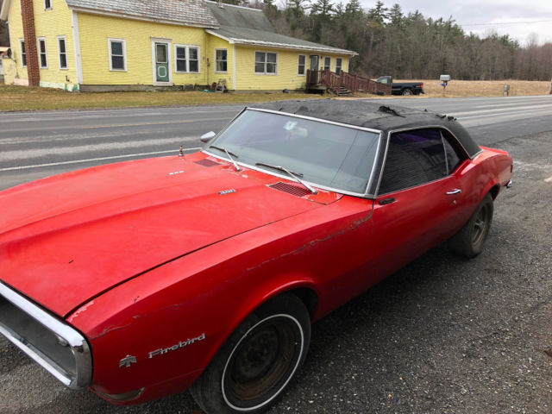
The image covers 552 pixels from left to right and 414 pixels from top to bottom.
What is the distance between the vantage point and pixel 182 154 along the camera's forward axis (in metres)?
4.03

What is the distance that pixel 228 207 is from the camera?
105 inches

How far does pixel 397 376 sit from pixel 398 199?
1.17 metres

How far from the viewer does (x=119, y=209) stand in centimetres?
256

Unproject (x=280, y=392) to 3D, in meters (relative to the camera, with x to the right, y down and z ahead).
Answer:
(0.03, 1.02, 2.46)

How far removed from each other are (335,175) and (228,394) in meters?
1.60

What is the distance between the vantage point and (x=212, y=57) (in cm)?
2830

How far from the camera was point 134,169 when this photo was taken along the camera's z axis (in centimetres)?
350

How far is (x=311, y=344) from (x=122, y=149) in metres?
7.17

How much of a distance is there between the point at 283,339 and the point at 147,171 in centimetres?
176

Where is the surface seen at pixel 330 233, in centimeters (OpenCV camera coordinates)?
(32, 15, 258)

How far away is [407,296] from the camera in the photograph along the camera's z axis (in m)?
3.75

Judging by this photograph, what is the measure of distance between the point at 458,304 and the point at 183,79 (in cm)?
2613

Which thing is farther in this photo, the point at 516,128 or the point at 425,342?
the point at 516,128

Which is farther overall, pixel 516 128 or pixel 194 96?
pixel 194 96

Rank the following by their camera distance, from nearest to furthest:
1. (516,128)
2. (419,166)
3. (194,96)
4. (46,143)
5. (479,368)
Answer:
1. (479,368)
2. (419,166)
3. (46,143)
4. (516,128)
5. (194,96)

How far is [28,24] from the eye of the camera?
25516 millimetres

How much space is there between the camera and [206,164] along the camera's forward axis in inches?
142

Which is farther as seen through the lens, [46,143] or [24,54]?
[24,54]

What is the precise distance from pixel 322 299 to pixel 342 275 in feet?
0.69

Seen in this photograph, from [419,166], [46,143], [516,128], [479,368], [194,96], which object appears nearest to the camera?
[479,368]

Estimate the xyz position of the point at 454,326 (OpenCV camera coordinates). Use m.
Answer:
(1.33, 0.89, 3.32)

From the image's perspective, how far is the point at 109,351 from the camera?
171cm
